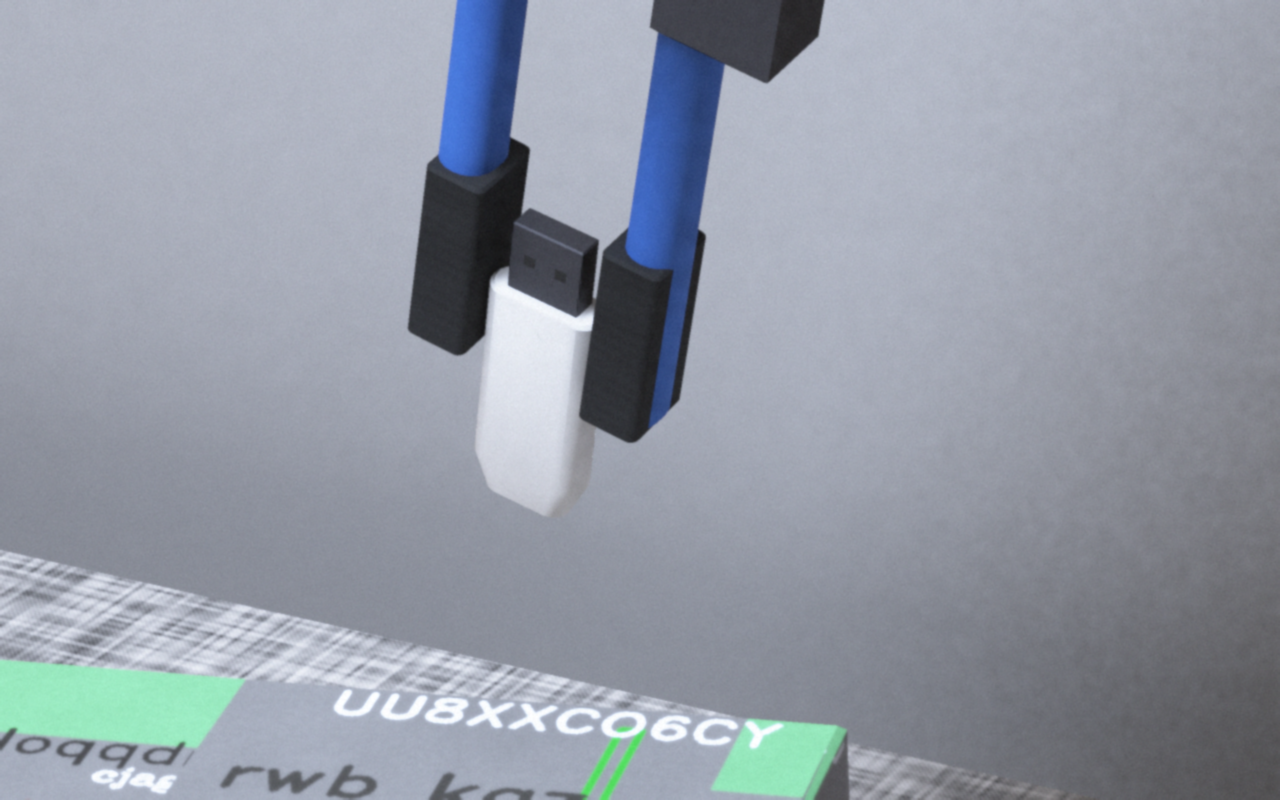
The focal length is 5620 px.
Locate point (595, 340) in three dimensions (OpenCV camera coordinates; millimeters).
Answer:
(-6, -8, 799)

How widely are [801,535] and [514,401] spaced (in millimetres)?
275

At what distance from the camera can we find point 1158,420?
1.04 meters

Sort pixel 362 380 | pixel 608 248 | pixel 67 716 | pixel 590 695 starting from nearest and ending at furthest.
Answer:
pixel 67 716, pixel 608 248, pixel 590 695, pixel 362 380

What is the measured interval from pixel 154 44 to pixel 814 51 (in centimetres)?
15.3

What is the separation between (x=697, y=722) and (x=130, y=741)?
59mm

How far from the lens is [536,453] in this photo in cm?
82.3

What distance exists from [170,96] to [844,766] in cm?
56.8

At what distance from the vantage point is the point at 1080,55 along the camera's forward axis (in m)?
1.01

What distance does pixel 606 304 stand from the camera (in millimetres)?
794

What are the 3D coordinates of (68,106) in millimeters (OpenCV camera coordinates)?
(-116, -60, 1144)

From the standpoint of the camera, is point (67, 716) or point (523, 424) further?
point (523, 424)

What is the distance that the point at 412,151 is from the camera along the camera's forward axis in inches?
43.41

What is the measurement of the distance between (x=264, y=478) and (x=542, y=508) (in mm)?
331

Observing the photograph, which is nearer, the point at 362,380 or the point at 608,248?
the point at 608,248

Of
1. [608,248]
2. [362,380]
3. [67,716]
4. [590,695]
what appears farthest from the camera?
[362,380]

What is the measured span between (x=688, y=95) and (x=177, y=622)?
0.35 meters

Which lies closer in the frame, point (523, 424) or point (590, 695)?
point (523, 424)

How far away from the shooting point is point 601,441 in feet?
3.63

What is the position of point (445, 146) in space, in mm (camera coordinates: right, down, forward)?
(-28, -36, 798)

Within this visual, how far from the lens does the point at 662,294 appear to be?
0.79 m

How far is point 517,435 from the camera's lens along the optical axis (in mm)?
823

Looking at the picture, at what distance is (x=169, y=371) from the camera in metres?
1.16
